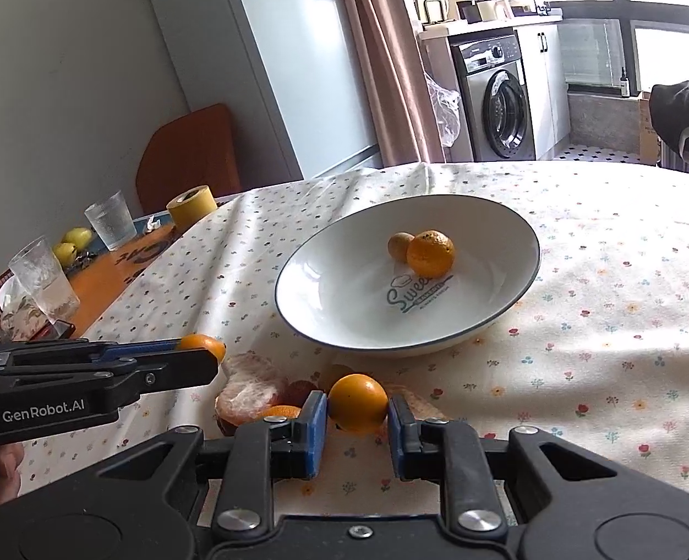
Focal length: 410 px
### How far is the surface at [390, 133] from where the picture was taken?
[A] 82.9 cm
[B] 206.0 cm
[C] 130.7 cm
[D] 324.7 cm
C

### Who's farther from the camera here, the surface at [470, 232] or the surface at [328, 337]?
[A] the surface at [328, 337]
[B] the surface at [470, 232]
B

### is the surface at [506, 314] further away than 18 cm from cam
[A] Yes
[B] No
A

